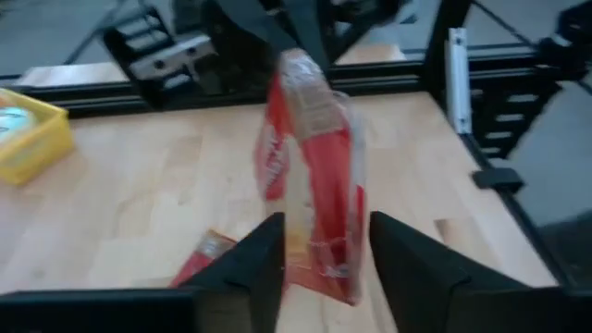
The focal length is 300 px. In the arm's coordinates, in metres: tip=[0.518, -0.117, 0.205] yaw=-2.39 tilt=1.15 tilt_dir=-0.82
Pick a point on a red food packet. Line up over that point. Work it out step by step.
Red food packet: pixel (314, 176)
Going straight down, the gripper lands at: (326, 222)
Offset right in the picture ≈ -0.003 m
Offset up in the picture ≈ 0.014 m
Picture right, in the arm's axes = (cos(yaw), sin(yaw)) = (cos(-2.39), sin(-2.39)) = (-0.731, -0.683)
Picture up, in the arm's axes = (-sin(yaw), cos(yaw)) = (0.683, -0.731)
Move = offset right * picture right + offset up * picture up = -0.003 * (-0.731, -0.683) + 0.014 * (0.683, -0.731) = (0.012, -0.008) m
Goal = tip + move = (0.518, -0.117) + (0.012, -0.008) = (0.530, -0.125) m
Distance to move = sqrt(0.012^2 + (-0.008)^2) = 0.014 m
Already lined up (within 0.02 m)? 0.014 < 0.02, so yes
